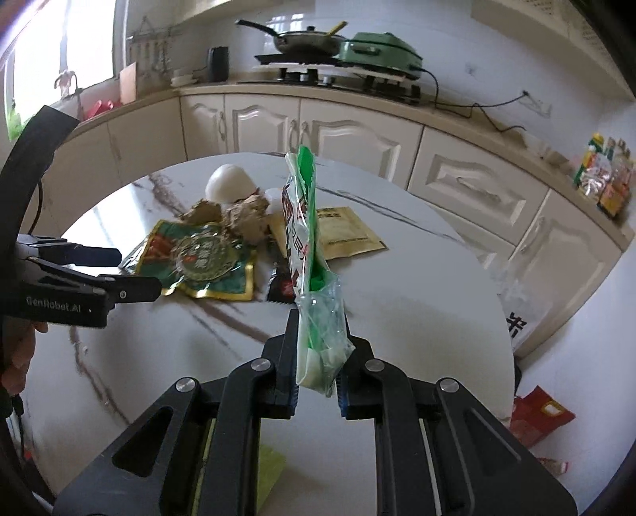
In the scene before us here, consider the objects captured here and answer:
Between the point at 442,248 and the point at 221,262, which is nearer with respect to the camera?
the point at 221,262

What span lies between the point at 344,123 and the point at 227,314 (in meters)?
0.69

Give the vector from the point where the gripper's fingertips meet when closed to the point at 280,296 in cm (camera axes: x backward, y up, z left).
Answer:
(-5.6, 0.4, 2.8)

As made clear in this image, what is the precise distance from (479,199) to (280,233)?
0.62m

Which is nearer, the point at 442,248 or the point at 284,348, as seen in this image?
the point at 284,348

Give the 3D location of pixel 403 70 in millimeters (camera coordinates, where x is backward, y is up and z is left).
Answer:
(-586, 584, -281)

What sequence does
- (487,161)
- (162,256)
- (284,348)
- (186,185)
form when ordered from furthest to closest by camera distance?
(487,161), (186,185), (162,256), (284,348)

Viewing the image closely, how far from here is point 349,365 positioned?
7.7 cm

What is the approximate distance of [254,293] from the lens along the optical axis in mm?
190

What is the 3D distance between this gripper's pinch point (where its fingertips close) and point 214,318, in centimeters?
8.7

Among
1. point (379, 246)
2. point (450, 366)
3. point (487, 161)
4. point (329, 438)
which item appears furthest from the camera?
point (487, 161)

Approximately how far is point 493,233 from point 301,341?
75.3 cm

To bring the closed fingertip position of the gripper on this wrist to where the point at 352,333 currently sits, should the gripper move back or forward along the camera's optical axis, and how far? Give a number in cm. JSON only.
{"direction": "forward", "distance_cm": 4.2}

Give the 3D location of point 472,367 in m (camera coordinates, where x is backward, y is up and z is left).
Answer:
(-0.150, -0.089, -0.124)

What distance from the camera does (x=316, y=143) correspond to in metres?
0.77

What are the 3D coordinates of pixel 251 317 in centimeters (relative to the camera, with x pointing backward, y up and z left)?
(-17.4, -4.7, 4.7)

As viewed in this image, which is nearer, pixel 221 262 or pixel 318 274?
pixel 318 274

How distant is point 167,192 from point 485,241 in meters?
0.80

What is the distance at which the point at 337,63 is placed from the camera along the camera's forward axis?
0.81 meters

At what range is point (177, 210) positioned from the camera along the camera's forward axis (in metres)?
0.26

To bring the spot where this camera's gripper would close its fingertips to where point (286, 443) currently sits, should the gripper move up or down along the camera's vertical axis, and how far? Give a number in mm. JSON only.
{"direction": "down", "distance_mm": 73}

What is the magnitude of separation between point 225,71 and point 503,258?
1.62 metres

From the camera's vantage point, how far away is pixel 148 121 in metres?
0.89

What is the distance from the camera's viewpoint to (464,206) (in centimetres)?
61.3

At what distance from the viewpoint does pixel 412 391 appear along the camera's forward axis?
0.06 meters

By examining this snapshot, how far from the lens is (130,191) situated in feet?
0.97

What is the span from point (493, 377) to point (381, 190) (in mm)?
275
